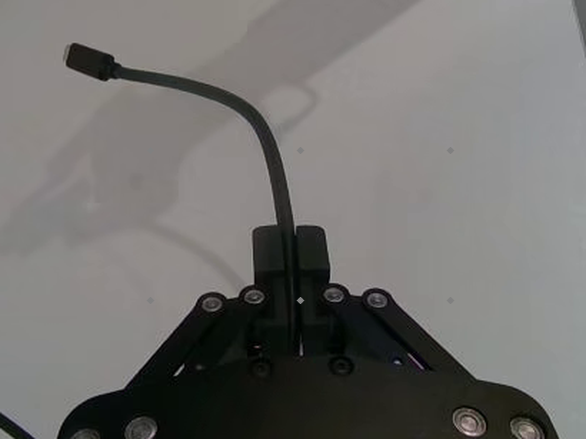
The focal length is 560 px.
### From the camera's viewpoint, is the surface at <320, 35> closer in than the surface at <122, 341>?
no

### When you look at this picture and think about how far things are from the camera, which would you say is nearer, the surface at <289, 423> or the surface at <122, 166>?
the surface at <289, 423>

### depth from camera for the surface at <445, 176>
27.7 cm

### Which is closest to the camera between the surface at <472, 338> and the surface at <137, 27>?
the surface at <472, 338>

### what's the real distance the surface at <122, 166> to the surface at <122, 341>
11.4 cm

